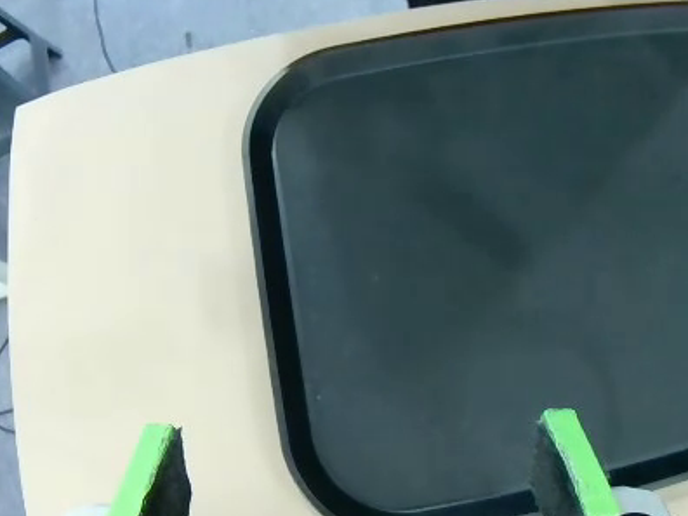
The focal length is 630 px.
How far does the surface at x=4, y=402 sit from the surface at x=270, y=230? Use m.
about 1.20 m
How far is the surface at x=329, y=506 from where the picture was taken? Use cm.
about 29 cm
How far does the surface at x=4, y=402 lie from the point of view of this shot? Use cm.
about 124 cm
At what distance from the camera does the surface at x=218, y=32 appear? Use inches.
about 55 in
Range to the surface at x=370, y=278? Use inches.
about 13 in
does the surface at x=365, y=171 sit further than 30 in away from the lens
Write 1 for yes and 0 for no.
0
